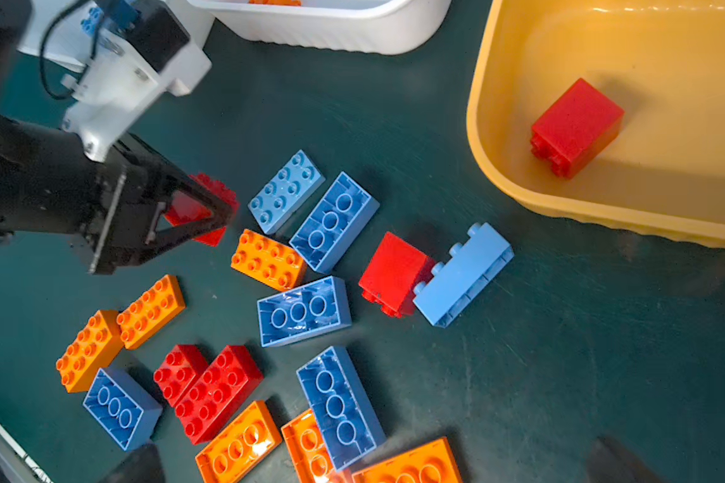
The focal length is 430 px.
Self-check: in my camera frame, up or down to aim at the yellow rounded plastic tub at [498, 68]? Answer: Go up.
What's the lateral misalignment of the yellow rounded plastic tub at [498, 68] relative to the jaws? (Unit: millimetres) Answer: It comes to 82 mm right.
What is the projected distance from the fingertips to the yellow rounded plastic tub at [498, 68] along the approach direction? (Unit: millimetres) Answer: Roughly 215 mm ahead of the tips.
